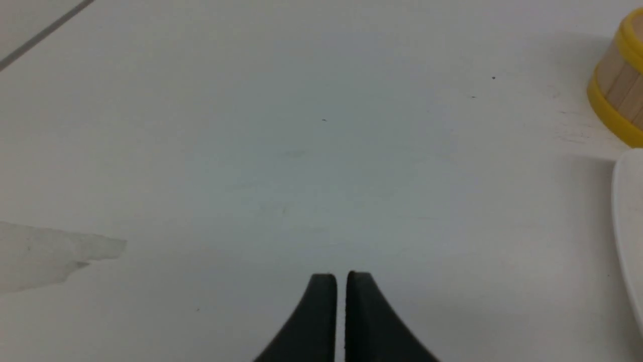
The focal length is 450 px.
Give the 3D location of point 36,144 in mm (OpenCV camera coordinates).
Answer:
(-197, -29, 312)

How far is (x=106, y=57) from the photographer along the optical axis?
40.2 cm

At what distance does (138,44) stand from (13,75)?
0.344 feet

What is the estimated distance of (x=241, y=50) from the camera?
434 millimetres

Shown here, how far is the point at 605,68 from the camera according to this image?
41.0cm

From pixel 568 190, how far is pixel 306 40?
28.0 cm

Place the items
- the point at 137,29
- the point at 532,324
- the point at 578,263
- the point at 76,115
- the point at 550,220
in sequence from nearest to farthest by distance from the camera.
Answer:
1. the point at 532,324
2. the point at 578,263
3. the point at 550,220
4. the point at 76,115
5. the point at 137,29

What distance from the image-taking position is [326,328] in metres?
0.088

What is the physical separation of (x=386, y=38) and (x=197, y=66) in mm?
200

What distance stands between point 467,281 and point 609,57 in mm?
282

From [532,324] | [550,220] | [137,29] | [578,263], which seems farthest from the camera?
[137,29]

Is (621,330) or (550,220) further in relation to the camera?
(550,220)

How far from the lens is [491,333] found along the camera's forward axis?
0.240 meters

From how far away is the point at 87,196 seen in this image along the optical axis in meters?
0.282

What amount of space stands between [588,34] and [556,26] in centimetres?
3.8

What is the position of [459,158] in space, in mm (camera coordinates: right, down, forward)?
(103, -22, 345)

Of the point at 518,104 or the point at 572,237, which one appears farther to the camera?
the point at 518,104

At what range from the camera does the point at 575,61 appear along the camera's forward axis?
48.6cm

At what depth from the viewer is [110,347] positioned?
21.5 cm

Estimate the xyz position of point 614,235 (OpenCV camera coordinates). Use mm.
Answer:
(191, 32, 301)

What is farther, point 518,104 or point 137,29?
point 137,29

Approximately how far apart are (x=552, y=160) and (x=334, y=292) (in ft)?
1.021

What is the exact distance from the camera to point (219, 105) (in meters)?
0.366
